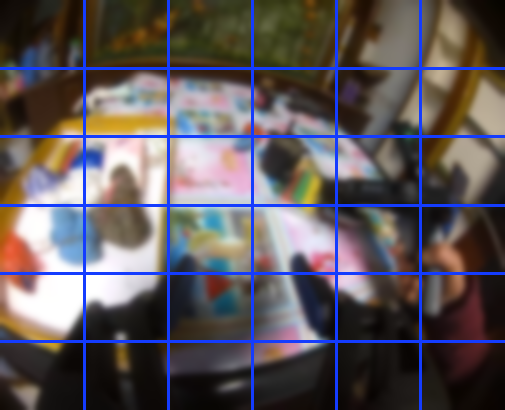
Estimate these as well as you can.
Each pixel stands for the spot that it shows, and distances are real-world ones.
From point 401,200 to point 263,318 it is 7 inches.
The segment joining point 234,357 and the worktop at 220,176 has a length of 9 inches.
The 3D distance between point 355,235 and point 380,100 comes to 70 inches.
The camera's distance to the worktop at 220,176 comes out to 11 inches.
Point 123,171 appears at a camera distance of 7 inches.
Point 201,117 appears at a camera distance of 15 inches.
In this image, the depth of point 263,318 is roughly 6 inches.
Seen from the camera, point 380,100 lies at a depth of 49 inches.
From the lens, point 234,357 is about 5 inches away.
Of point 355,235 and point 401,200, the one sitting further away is point 355,235.
